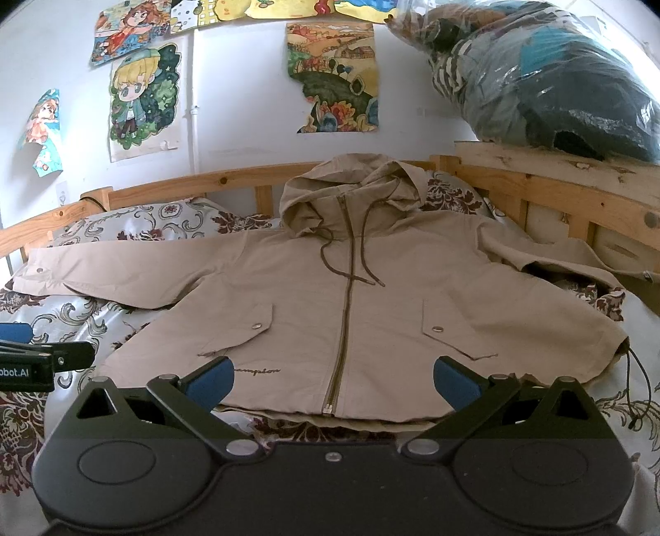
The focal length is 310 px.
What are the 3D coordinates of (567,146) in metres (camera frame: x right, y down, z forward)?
(0.382, -0.227, 0.359)

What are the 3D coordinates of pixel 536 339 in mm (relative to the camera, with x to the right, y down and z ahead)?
(219, 60, 278)

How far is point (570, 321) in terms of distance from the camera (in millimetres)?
238

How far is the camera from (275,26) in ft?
2.133

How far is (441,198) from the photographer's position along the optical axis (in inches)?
25.28

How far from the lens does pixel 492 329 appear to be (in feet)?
1.116

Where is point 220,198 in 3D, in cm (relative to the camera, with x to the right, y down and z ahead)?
(-31.6, -23.9, 78.6)

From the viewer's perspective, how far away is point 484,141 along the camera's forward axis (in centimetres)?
65.2

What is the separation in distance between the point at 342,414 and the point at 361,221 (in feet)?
1.437

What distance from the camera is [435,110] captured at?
0.803m

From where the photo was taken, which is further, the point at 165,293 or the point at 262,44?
the point at 262,44

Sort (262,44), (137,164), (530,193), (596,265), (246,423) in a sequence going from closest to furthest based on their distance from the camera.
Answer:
(246,423)
(596,265)
(530,193)
(262,44)
(137,164)

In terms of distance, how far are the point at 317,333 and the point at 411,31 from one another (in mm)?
724

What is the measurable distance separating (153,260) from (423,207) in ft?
1.932

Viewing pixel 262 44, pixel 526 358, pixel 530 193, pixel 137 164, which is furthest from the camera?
pixel 137 164

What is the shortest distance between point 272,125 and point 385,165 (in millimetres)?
399

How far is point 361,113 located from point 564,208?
615mm

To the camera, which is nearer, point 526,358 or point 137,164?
point 526,358

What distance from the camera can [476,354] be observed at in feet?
1.031

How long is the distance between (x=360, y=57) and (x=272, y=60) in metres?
0.258

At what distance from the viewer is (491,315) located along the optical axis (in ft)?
1.159

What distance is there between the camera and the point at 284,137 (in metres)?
0.795
